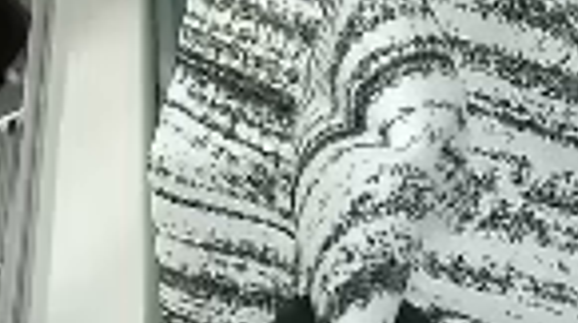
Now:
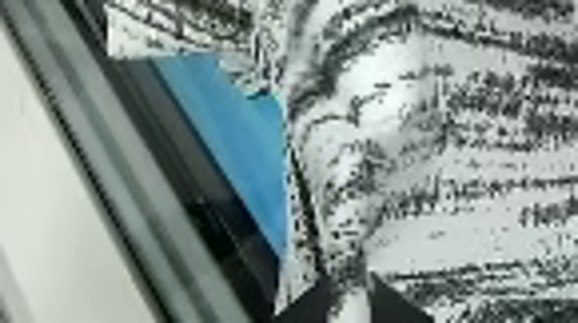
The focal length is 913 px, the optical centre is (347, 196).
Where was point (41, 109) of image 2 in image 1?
[137, 118]
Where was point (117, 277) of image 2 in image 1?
[128, 294]
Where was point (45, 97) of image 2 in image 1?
[146, 108]
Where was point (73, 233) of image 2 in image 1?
[111, 240]
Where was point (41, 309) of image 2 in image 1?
[53, 305]
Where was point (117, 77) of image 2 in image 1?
hidden
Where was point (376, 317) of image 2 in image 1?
on the gripper
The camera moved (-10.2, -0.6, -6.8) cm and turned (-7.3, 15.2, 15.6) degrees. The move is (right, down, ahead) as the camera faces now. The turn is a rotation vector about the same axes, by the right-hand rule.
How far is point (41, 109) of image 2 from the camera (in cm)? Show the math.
Same point in image 1: (137, 118)
Lens distortion: small
Without the rotation = (137, 118) rotated by (7.3, -15.2, -15.6) degrees = (-177, 88)
Shift in x = -177 - 41 = -218 px
Pixels from centre = -177 - 347 = -524 px
Depth = (focal length × move right - pixels from centre × move ahead) / shift = (913 × (-10.2) - (-524) × (-6.8)) / (-218) = (-9312.6 - 3563.2) / (-218) = -12875.8 / (-218) = 59.1 cm
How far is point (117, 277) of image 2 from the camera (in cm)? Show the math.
Same point in image 1: (128, 294)
Lens distortion: small
Without the rotation = (128, 294) rotated by (7.3, -15.2, -15.6) degrees = (-123, 277)
Shift in x = -123 - 117 = -240 px
Pixels from centre = -123 - 347 = -470 px
Depth = (focal length × move right - pixels from centre × move ahead) / shift = (913 × (-10.2) - (-470) × (-6.8)) / (-240) = (-9312.6 - 3196) / (-240) = -12508.6 / (-240) = 52.1 cm
